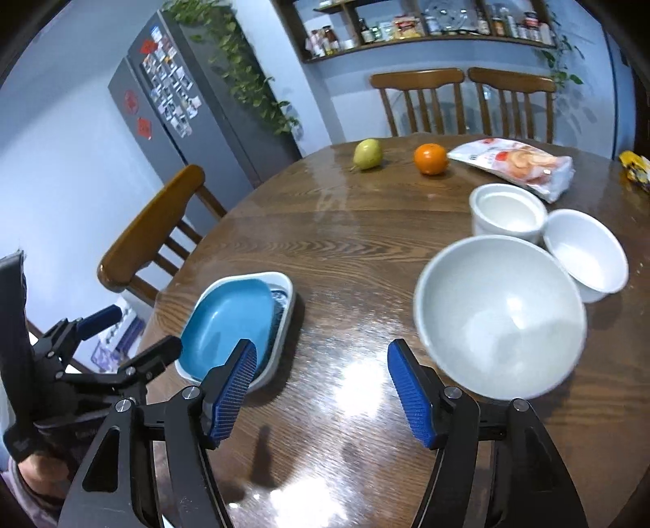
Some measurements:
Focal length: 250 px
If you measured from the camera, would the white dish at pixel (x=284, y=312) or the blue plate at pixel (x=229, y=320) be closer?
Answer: The white dish.
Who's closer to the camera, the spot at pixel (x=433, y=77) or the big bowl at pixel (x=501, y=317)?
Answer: The big bowl at pixel (x=501, y=317).
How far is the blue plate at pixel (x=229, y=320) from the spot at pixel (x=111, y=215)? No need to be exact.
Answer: 1.68 meters.
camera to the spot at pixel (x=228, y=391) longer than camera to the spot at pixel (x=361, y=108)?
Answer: No.
